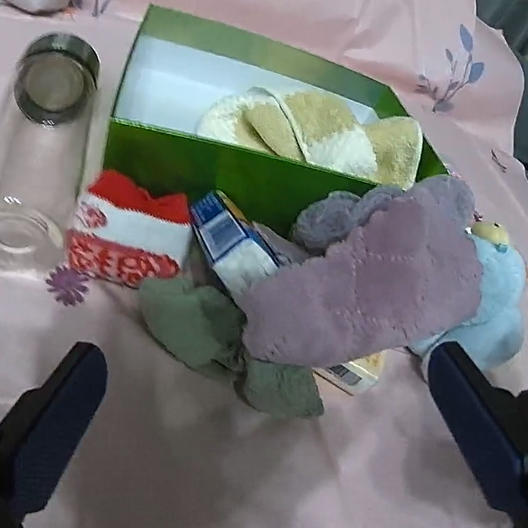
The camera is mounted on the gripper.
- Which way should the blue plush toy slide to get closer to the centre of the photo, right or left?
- Left.
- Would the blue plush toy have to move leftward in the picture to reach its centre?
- Yes.
